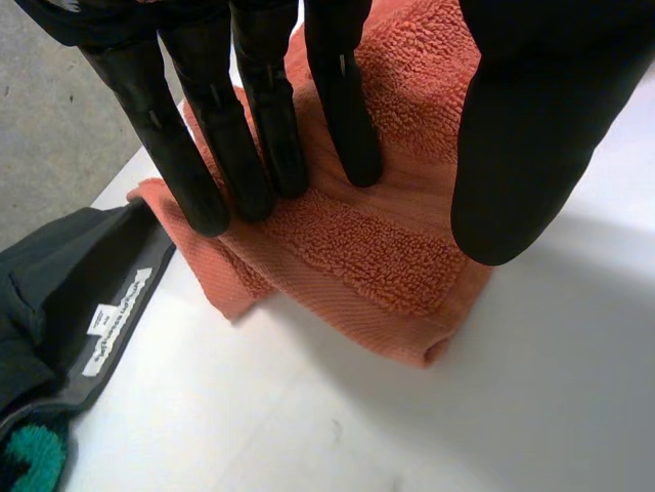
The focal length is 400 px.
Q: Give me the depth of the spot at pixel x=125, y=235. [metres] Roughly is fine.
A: 0.27
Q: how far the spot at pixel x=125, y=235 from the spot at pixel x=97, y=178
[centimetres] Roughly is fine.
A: 36
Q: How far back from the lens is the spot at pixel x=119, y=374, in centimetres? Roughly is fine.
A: 22
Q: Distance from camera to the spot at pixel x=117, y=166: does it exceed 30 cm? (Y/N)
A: Y.
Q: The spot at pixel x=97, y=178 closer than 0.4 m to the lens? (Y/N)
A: N.
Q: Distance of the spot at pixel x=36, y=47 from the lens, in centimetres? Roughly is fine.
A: 49
